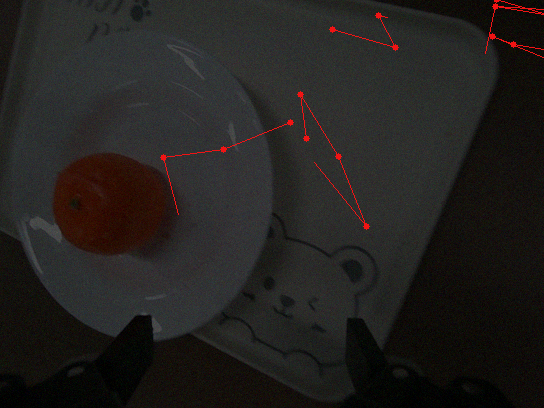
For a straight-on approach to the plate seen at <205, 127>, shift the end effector 4.0 cm to the left and 10.8 cm up.
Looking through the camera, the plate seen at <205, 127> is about 24.6 cm away.
